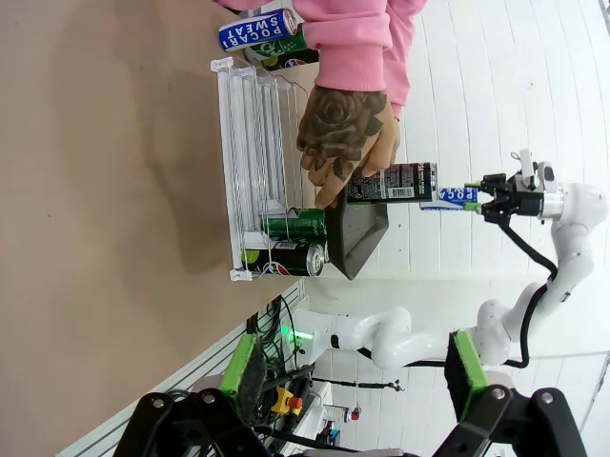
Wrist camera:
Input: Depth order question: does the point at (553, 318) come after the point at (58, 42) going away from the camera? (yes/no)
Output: yes
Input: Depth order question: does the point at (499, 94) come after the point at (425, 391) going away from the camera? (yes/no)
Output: no
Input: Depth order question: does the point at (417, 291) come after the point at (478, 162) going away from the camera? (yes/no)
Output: yes
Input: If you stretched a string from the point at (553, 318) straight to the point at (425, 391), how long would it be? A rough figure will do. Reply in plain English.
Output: The distance of the point at (553, 318) from the point at (425, 391) is about 1.0 m.
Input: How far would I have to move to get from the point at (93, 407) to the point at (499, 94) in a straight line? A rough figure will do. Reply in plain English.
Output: distance from the point at (93, 407) to the point at (499, 94) is roughly 2.2 m
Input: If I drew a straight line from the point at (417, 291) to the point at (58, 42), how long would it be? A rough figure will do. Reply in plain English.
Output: The point at (417, 291) and the point at (58, 42) are 2.1 m apart.
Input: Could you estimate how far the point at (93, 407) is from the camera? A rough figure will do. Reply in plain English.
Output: The distance between the camera and the point at (93, 407) comes out to 0.3 m.
